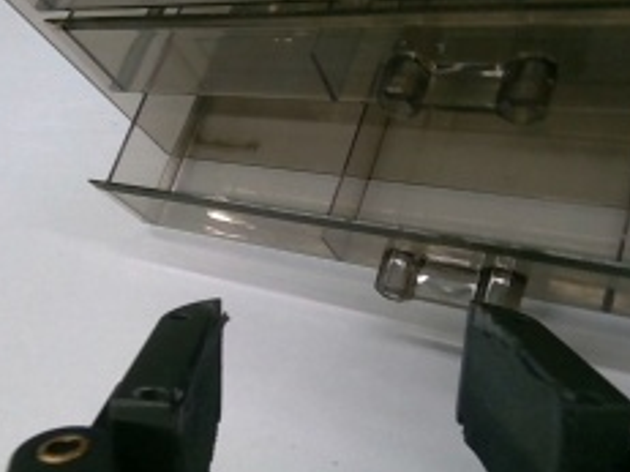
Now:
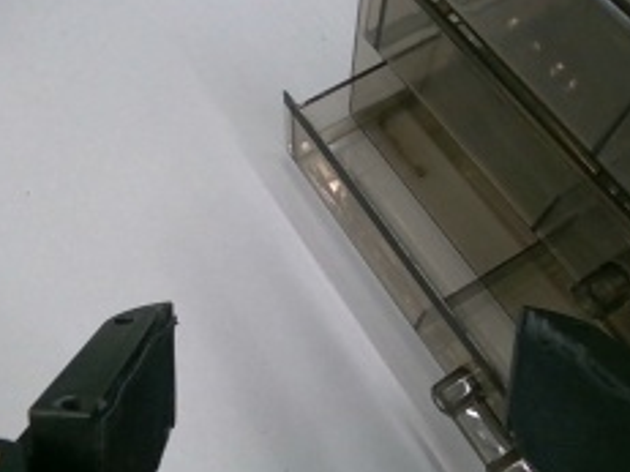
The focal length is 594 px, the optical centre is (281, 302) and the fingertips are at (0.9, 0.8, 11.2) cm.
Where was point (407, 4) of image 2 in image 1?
[122, 37]
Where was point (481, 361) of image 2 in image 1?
[394, 233]
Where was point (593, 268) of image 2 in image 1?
[373, 78]
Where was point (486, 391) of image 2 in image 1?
[420, 252]
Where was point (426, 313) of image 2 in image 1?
[324, 237]
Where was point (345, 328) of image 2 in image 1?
[286, 308]
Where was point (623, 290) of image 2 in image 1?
[415, 71]
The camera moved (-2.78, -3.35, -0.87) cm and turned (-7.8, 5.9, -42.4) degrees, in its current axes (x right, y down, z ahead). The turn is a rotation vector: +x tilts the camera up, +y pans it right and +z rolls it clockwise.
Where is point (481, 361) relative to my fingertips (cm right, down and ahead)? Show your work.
Match in image 1: (394, 233)
Lens distortion: small
Corrected for the turn = (394, 233) rotated by (7.8, -5.9, 42.4) degrees = (383, 232)
Parallax in y = 232 − 361 = -129 px
Pixels from centre = 232 − 302 = -70 px
Depth = (focal length × move down − pixels from centre × move ahead) / parallax = (594 × (-3.35) − (-70) × (-0.87)) / (-129) = (-1989.9 − 60.9) / (-129) = -2050.8 / (-129) = 15.9 cm
Right of the camera = (x − centre x) × depth / focal length = (481 − 281) × 15.9 / 594 = 5.4 cm
Down from the camera = (y − centre y) × depth / focal length = (361 − 302) × 15.9 / 594 = 1.6 cm
Offset = (right, down, depth) − fingertips = (5.4, 1.6, 15.9) − (0.9, 0.8, 11.2) = (4.5, 0.8, 4.7) cm
Would the fingertips close on that exact spot? no
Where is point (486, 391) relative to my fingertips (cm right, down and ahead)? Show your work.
Match in image 1: (420, 252)
Lens distortion: small
Corrected for the turn = (420, 252) rotated by (7.8, -5.9, 42.4) degrees = (389, 263)
Parallax in y = 263 − 391 = -128 px
Pixels from centre = 263 − 302 = -39 px
Depth = (focal length × move down − pixels from centre × move ahead) / parallax = (594 × (-3.35) − (-39) × (-0.87)) / (-128) = (-1989.9 − 33.93) / (-128) = -2023.83 / (-128) = 15.8 cm
Right of the camera = (x − centre x) × depth / focal length = (486 − 281) × 15.8 / 594 = 5.5 cm
Down from the camera = (y − centre y) × depth / focal length = (391 − 302) × 15.8 / 594 = 2.4 cm
Offset = (right, down, depth) − fingertips = (5.5, 2.4, 15.8) − (0.9, 0.8, 11.2) = (4.6, 1.6, 4.6) cm
Would the fingertips close on that exact spot? no
